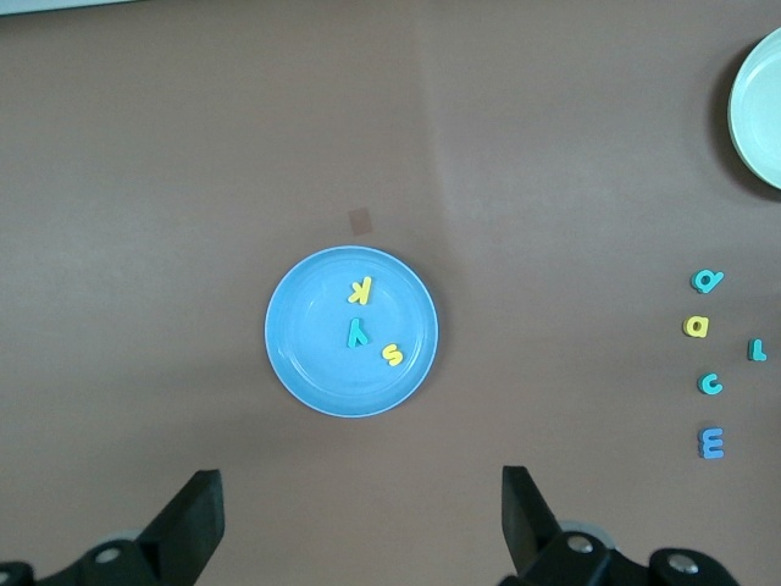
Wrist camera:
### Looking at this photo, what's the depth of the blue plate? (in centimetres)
~56.1 centimeters

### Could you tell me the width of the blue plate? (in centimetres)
~19.9 centimeters

